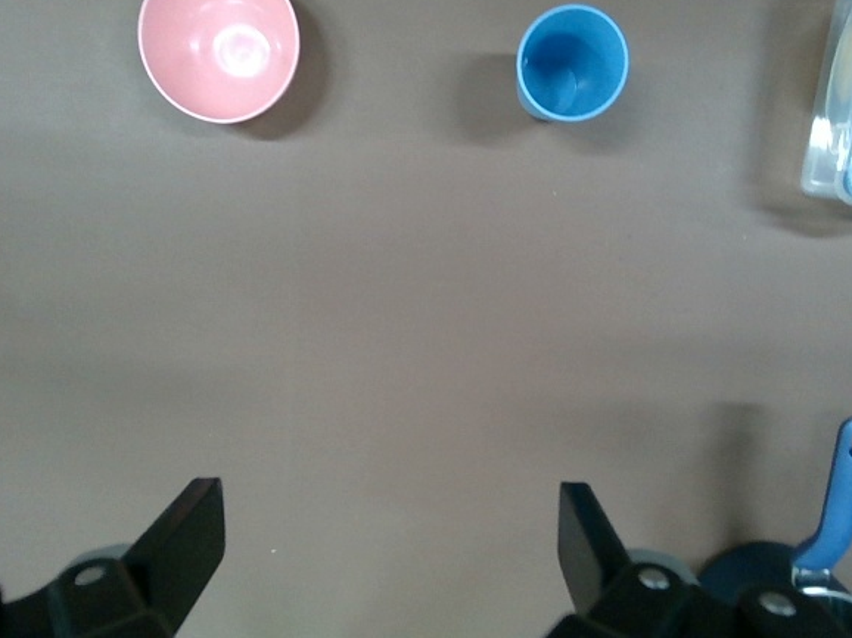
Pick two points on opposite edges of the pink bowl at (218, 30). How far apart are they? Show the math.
Actual size ≈ 13.7 cm
Edge pixels: (139, 38), (298, 38)
Size in the image = 298 - 139 = 159 px
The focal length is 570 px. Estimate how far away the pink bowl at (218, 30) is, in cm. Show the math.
Depth = focal length × actual size / size in the image = 570 × 13.7 / 159 = 49.1 cm
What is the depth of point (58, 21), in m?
0.530
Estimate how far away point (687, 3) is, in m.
0.519
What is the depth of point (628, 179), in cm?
54.4
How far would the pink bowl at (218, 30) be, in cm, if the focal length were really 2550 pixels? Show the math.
Depth = focal length × actual size / size in the image = 2550 × 13.7 / 159 = 219.7 cm
